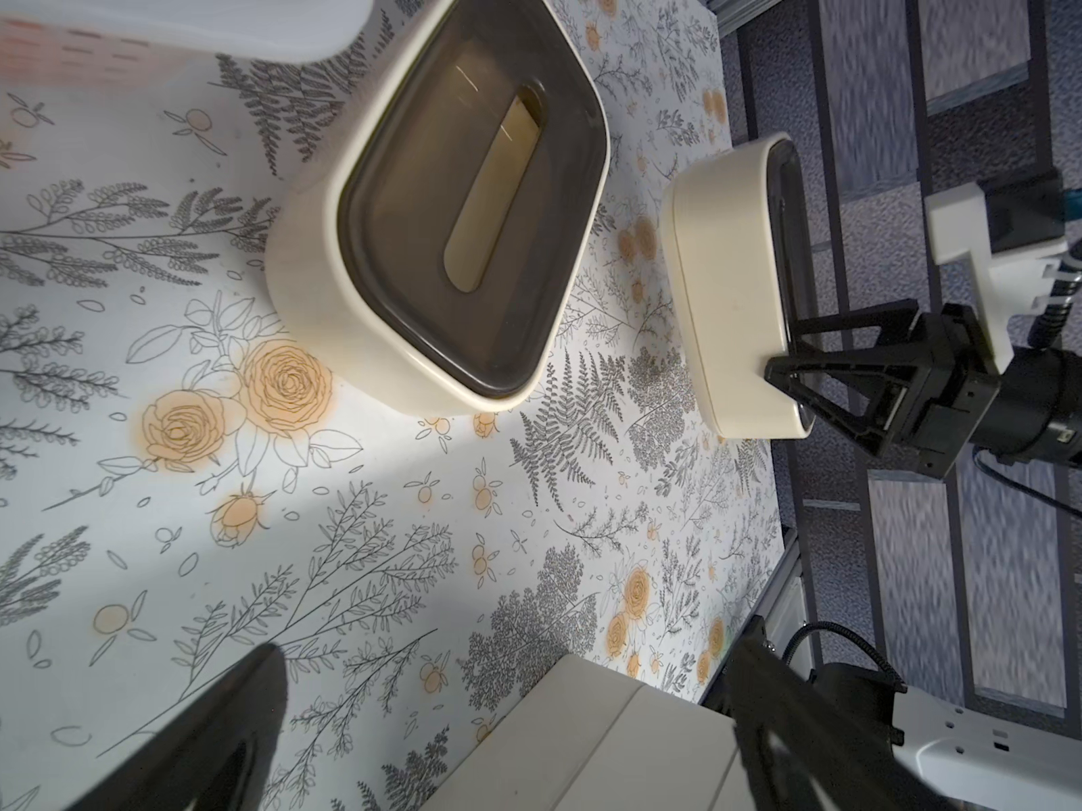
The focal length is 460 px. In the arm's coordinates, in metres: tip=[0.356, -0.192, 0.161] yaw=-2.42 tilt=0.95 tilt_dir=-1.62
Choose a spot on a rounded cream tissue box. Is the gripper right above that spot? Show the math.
Rounded cream tissue box: pixel (441, 211)
Going straight down, the gripper lands at: (273, 570)
Offset right in the image ≈ 0.031 m
Offset up in the image ≈ 0.135 m
Image right, in the arm's axes = (cos(yaw), sin(yaw)) = (cos(-2.42), sin(-2.42)) = (-0.751, -0.661)
Image up, in the arm's axes = (-sin(yaw), cos(yaw)) = (0.661, -0.751)
Move = offset right × image right + offset up × image up = 0.031 × (-0.751, -0.661) + 0.135 × (0.661, -0.751) = (0.066, -0.122) m
Target = tip + move = (0.356, -0.192) + (0.066, -0.122) = (0.422, -0.314) m
Length of the move = √(0.066² + (-0.122)²) = 0.139 m
Lined up (within 0.02 m)? 0.139 ≥ 0.02, so no
